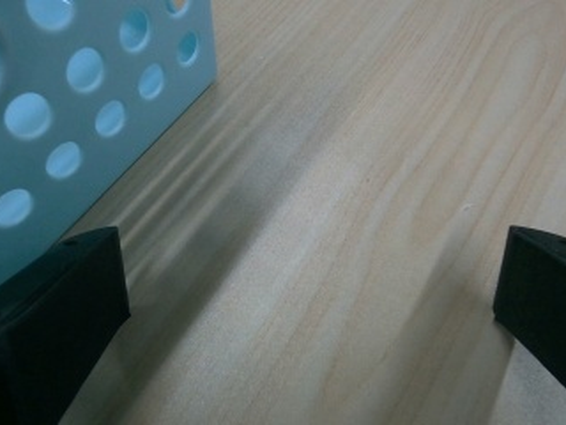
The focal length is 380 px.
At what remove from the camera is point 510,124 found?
4.85 inches

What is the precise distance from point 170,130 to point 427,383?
0.326ft

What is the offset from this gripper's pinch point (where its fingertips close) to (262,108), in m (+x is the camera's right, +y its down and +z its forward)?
(-0.016, -0.040, 0.012)

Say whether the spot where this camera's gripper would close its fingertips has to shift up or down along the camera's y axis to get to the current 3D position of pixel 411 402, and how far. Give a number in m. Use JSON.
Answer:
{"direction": "down", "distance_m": 0.036}

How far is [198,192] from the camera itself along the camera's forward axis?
0.109 meters

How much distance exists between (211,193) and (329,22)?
0.277ft

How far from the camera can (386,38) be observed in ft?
0.463

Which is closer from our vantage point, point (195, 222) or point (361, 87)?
point (195, 222)

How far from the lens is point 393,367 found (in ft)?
0.293

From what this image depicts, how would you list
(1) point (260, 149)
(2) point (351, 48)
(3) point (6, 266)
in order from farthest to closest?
(2) point (351, 48)
(1) point (260, 149)
(3) point (6, 266)

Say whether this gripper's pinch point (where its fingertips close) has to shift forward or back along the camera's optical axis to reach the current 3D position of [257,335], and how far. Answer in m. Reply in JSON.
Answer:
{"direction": "back", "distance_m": 0.021}

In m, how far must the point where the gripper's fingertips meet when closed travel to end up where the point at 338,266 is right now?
0.016

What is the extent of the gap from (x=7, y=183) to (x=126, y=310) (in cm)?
3.8

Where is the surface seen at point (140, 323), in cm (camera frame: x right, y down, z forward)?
(-3.5, 2.7, 9.3)

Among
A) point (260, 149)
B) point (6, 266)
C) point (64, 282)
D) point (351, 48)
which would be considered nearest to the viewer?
point (64, 282)

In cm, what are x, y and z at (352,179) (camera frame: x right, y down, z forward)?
(2.0, -1.0, 11.2)

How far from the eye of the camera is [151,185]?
110mm

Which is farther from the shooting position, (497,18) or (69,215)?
(497,18)

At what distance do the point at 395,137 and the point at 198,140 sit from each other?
61mm

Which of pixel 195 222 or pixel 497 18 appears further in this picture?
pixel 497 18

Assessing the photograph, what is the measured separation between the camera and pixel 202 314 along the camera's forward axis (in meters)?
0.094

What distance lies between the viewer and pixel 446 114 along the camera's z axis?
0.125m

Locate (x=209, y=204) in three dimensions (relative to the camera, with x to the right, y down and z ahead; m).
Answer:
(-0.021, -0.002, 0.108)

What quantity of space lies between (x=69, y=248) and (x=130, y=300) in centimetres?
2.7

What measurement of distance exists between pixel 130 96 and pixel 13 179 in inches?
1.30

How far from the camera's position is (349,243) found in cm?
10.3

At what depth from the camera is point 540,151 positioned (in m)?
0.119
